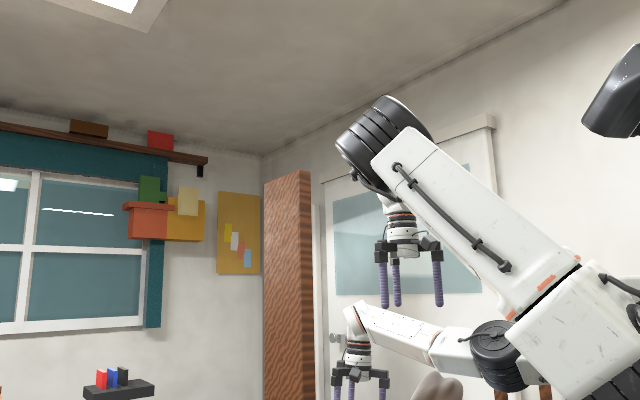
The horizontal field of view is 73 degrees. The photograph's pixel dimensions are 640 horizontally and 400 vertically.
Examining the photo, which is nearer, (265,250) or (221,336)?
(265,250)

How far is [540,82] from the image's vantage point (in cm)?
233.7

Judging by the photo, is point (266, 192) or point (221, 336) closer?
point (266, 192)

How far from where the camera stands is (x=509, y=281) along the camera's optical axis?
0.418 m

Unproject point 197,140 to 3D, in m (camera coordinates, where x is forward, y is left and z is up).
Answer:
(4.166, 1.172, 0.569)

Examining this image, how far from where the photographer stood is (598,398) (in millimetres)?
370

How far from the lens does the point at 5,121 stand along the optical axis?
3332 mm

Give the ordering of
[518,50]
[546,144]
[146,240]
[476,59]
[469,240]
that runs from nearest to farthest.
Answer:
[469,240] → [546,144] → [518,50] → [476,59] → [146,240]

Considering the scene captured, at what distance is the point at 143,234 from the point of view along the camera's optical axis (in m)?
3.530

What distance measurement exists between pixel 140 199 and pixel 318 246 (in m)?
1.532

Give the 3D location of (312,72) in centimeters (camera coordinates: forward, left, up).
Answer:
(293.9, 5.1, 86.1)

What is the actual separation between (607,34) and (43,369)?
13.545 feet

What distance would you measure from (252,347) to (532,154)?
3.105 metres

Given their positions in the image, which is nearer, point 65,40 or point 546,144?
point 546,144

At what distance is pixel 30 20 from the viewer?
2.311 meters

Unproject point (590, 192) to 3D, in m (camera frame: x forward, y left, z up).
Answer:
(2.084, -1.295, 0.036)

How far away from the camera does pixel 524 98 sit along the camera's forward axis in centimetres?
239.9

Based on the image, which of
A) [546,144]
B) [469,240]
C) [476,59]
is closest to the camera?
[469,240]

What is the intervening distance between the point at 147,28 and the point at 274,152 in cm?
227.6

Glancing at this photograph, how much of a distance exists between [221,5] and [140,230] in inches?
79.77

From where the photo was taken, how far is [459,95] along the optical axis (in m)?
2.745

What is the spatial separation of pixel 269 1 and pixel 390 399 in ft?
8.170

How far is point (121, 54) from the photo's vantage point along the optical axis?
8.719 feet
